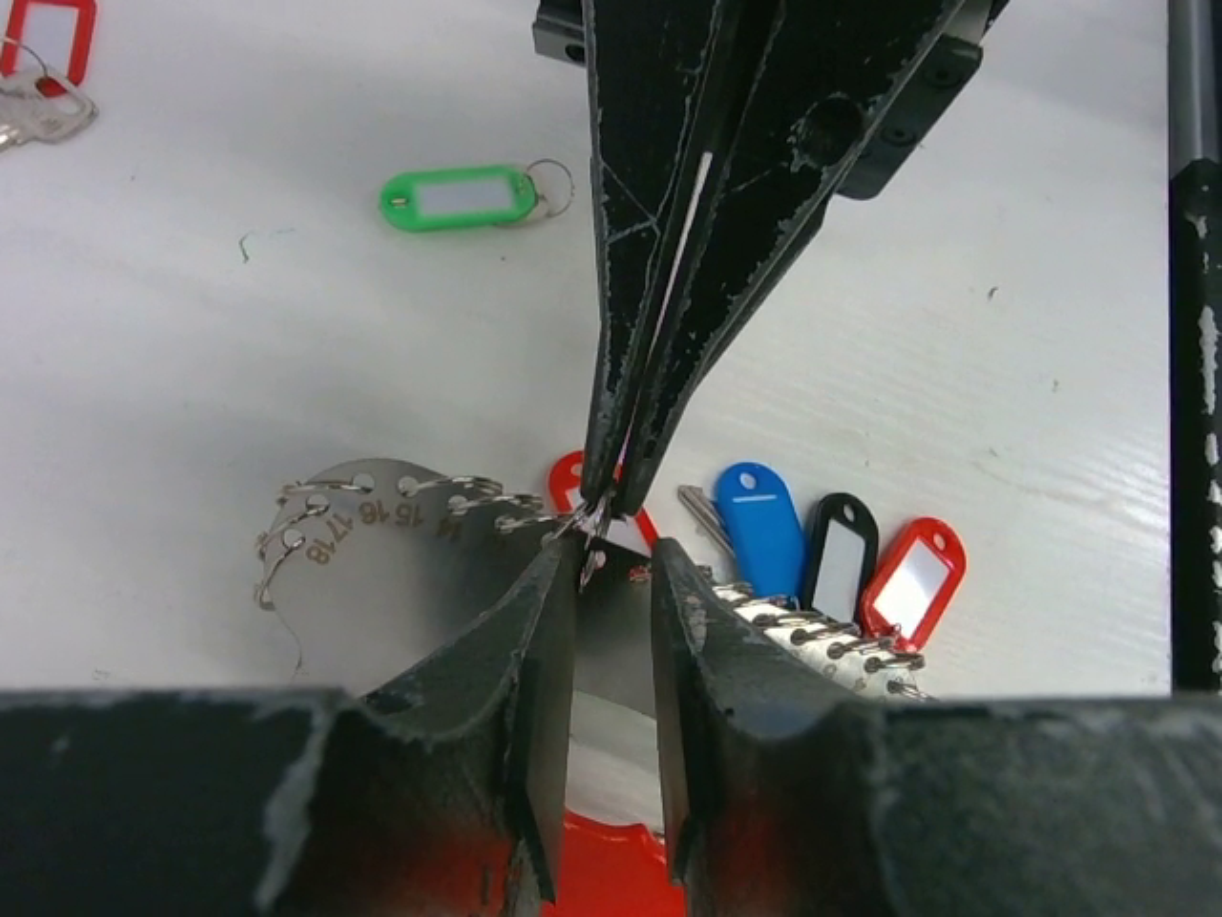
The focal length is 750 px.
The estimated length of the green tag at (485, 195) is 48 mm.
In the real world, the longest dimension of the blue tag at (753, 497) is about 40 mm.
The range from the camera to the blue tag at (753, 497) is 215 mm.
